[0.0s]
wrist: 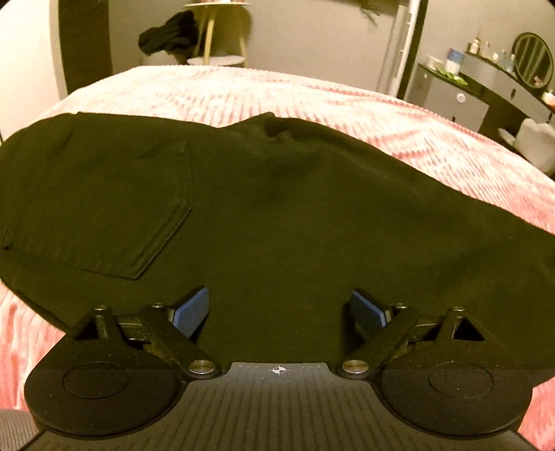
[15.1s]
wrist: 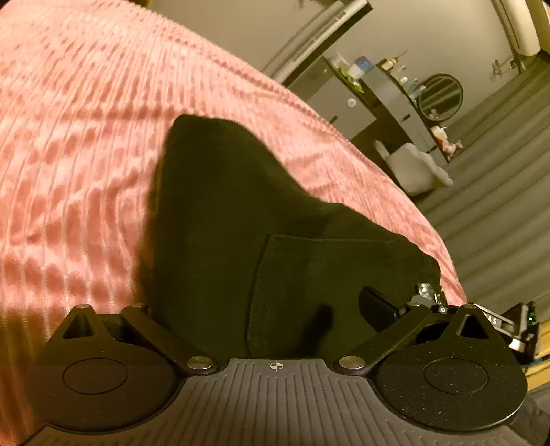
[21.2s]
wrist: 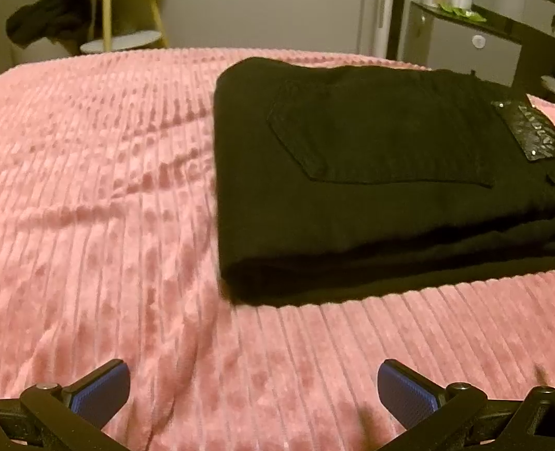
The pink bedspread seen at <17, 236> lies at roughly 22.5 cm from the camera.
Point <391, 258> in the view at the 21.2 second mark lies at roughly 21.8 cm from the camera.
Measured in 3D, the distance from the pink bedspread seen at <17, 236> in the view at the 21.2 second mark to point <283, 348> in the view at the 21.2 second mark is 19.2 cm.
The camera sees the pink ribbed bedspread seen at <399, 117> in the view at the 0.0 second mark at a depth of 40.4 cm.
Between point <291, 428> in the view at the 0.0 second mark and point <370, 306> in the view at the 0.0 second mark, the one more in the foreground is point <291, 428> in the view at the 0.0 second mark.
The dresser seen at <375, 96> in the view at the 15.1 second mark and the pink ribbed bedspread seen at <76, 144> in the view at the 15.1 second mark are 153.4 cm apart.
